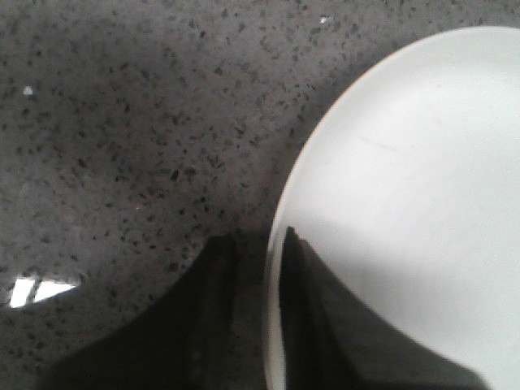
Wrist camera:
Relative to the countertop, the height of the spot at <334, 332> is 6 centimetres.
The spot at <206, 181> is 0 centimetres above the countertop.
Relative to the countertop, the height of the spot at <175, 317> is 5 centimetres.
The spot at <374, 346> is 7 centimetres above the countertop.
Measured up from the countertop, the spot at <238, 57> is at 0 centimetres.
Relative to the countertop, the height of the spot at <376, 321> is 6 centimetres.
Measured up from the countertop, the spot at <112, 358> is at 6 centimetres.
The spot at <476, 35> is 2 centimetres above the countertop.
